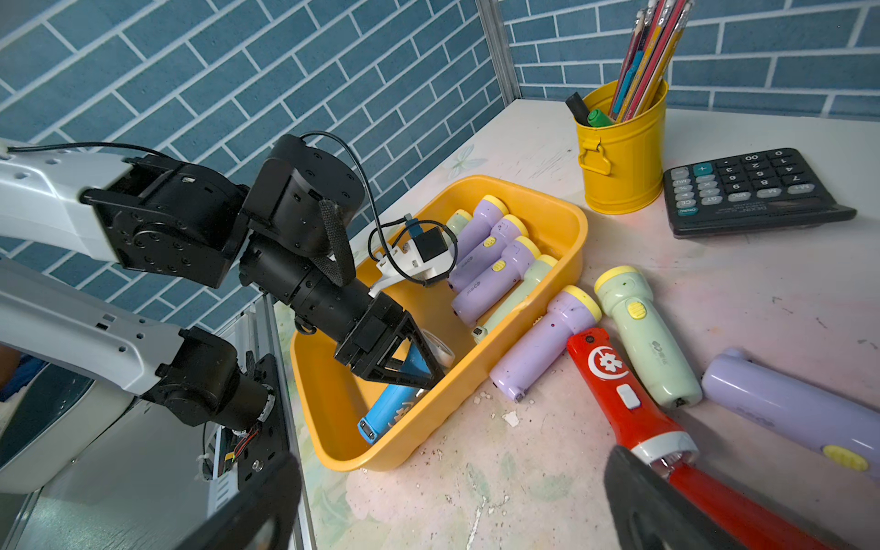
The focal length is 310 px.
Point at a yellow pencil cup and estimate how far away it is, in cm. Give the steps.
Position in the image: (621, 150)
Endpoints: (578, 143), (661, 148)
Span in the image = √((661 - 578)² + (148 - 143)²) = 83 px
True span ≈ 9.1 cm
Distance = focal length × true span / span in the image = 310 × 9.1 / 83 = 34.0 cm
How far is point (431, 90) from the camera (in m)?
0.69
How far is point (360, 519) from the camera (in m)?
0.31
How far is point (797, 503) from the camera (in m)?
0.20
